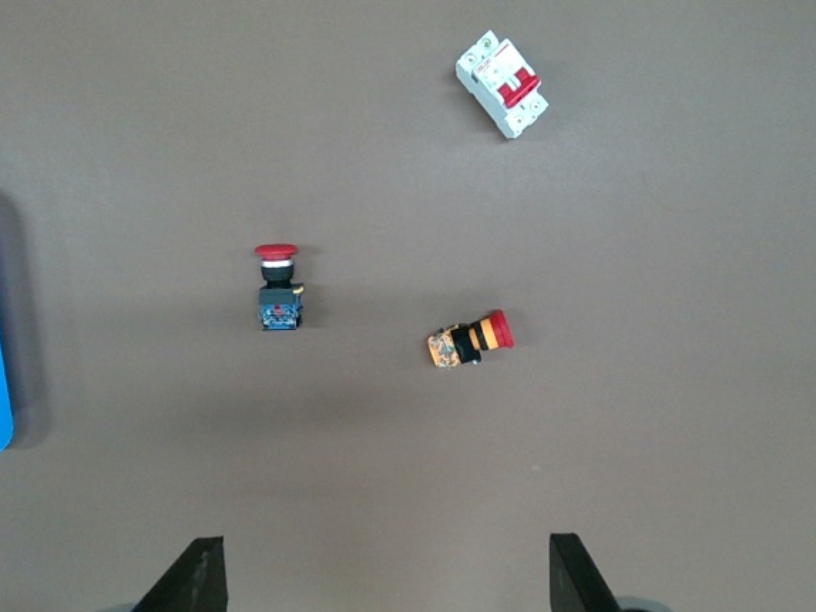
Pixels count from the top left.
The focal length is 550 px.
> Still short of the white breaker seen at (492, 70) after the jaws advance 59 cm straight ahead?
No
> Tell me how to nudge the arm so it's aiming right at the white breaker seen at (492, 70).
Right 6.7 cm, then up 24.2 cm
